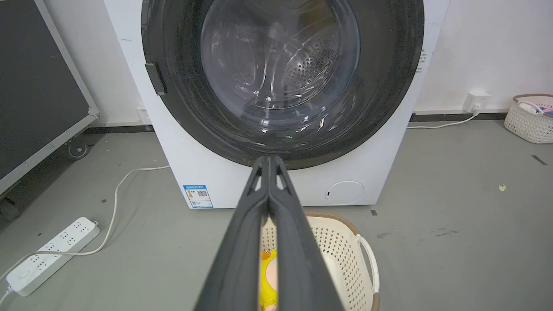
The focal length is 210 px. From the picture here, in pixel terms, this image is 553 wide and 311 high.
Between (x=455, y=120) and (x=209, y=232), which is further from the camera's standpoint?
(x=455, y=120)

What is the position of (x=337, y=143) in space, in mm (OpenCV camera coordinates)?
(142, -16, 459)

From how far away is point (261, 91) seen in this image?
47.6 cm

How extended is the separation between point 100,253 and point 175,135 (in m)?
0.465

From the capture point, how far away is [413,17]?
0.318 m

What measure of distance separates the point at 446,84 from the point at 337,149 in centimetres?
88.9

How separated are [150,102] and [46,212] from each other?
29.44 inches

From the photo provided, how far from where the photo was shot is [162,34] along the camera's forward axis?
358 mm

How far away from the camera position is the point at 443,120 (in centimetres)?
105.3

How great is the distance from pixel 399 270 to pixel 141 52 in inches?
30.77

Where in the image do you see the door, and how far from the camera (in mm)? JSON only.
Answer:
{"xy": [280, 78], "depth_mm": 458}

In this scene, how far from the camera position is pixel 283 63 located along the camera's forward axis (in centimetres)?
44.0

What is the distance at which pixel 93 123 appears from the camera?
45.21 inches

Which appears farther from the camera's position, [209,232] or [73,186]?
[73,186]

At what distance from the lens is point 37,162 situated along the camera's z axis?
2.532ft

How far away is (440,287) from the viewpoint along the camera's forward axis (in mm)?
493

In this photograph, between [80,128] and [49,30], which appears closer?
[49,30]

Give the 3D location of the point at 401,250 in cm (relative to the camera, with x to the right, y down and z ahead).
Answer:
(36.0, 28.0, 57.3)
